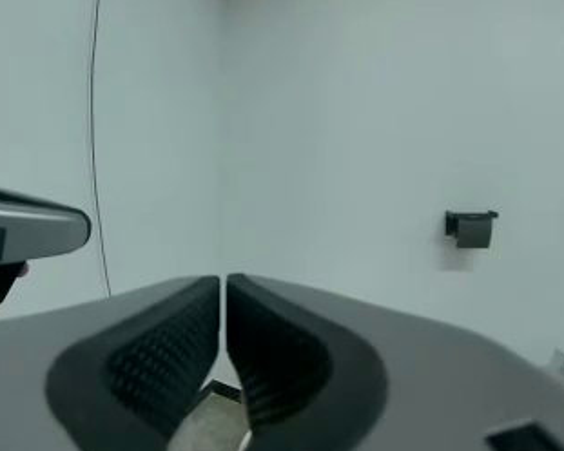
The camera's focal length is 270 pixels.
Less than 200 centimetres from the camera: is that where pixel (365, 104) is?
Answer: yep
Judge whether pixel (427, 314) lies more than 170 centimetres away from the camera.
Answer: nope
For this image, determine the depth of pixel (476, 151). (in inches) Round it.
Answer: 38
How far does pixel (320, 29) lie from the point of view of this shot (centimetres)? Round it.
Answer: 104
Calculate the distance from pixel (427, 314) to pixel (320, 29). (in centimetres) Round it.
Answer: 130
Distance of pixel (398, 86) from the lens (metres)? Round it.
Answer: 1.01
